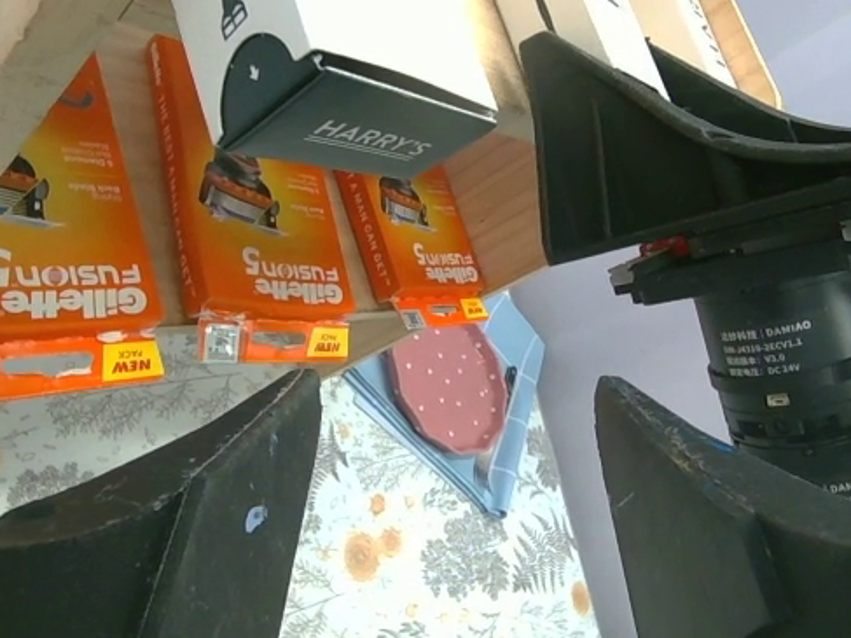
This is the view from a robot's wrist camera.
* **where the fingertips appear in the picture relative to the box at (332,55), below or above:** below
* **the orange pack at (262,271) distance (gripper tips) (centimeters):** 25.8
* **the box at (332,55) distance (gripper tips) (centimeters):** 7.2
